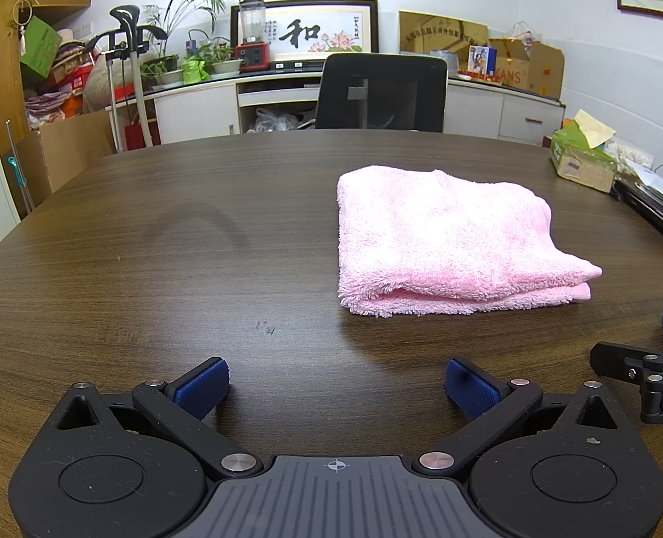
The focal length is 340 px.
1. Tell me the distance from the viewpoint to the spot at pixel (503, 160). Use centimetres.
about 42.3 cm
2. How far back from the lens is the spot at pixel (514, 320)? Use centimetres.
about 16.9 cm
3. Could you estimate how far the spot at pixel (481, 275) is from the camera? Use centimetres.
about 15.6 cm
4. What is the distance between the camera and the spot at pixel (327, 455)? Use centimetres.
about 11.4 cm
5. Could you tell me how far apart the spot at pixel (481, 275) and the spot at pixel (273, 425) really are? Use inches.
about 4.7 in
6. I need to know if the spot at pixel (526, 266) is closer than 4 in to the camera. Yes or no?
no
